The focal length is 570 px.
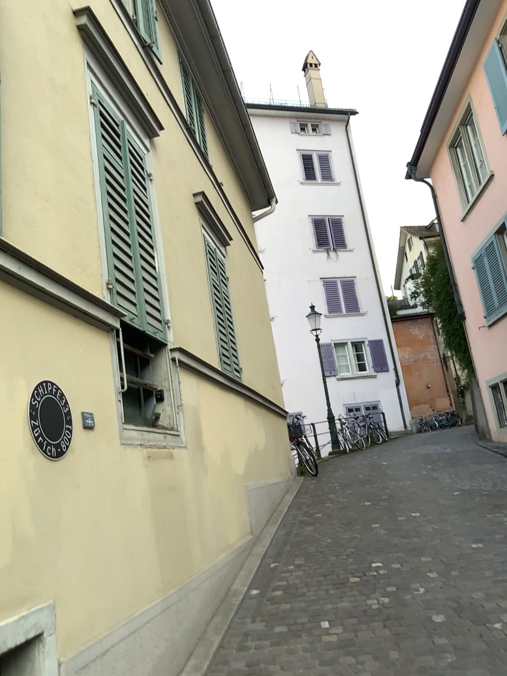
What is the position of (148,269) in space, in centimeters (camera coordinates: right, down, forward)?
(-80, -50, 426)

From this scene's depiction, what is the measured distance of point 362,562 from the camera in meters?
4.80

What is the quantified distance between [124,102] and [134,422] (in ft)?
7.98

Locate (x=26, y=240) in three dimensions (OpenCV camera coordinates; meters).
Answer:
(-1.02, -0.43, 2.53)

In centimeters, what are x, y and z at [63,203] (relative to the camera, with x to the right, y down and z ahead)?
(-101, -70, 300)

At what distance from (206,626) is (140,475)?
1234mm

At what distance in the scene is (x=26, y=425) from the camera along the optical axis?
2.27 m

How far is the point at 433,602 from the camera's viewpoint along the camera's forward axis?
3830 millimetres

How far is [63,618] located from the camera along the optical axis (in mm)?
2234

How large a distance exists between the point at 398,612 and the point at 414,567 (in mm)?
853

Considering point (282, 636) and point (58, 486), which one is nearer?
point (58, 486)

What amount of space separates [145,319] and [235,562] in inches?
89.0

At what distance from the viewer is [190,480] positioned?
13.6ft

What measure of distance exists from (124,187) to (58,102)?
36.0 inches

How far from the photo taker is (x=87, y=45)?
3.72 metres

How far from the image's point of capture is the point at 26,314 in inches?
95.6

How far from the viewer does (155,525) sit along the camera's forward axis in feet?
10.9

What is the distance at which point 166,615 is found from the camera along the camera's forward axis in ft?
10.2

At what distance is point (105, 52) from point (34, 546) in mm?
3404
